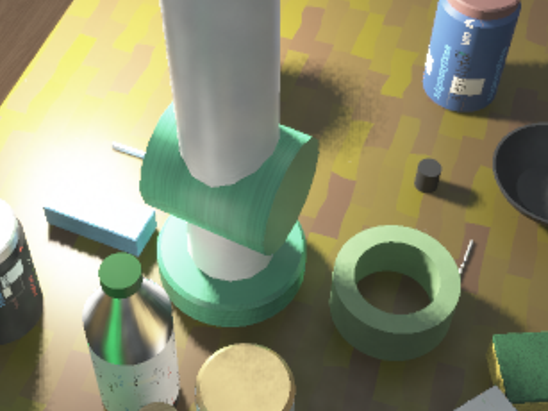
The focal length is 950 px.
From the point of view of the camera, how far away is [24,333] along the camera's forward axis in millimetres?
839

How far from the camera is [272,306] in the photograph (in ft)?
2.778

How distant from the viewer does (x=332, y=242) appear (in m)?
0.917

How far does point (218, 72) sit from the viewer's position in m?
0.626

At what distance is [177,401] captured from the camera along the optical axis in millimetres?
808

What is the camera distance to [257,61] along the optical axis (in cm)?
63.1
